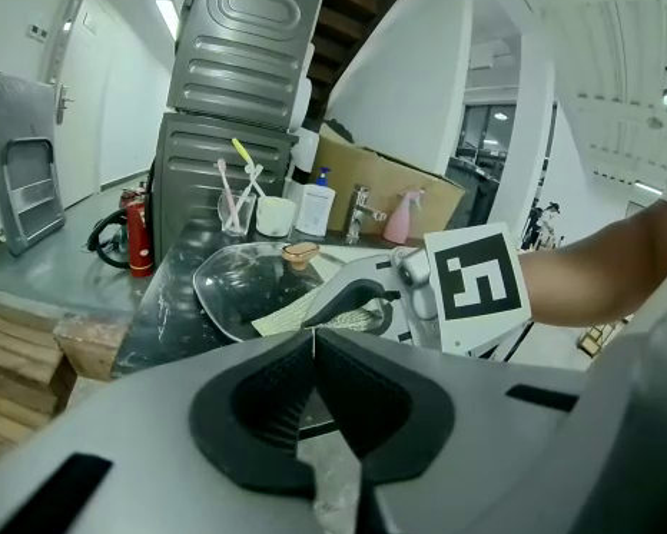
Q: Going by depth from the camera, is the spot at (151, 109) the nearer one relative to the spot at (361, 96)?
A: No.
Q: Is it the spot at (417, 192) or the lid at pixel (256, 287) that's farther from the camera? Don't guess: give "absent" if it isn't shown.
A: The spot at (417, 192).
